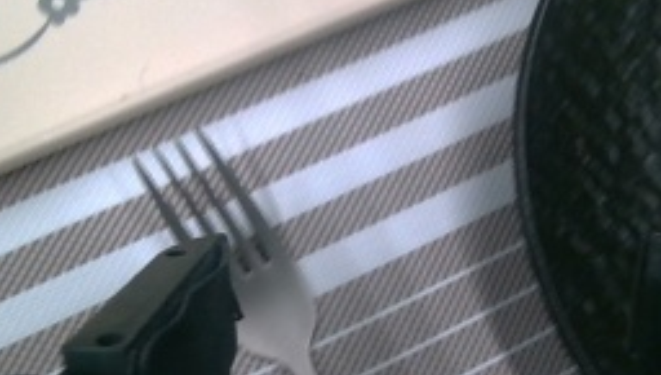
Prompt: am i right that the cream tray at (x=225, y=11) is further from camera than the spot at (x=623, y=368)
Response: yes

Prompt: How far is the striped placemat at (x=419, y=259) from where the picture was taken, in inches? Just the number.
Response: 6.1

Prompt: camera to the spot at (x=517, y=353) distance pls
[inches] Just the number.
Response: 5.9

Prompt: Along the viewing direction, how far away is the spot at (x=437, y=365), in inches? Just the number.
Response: 5.9

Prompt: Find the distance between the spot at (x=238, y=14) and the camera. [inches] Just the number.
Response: 6.6

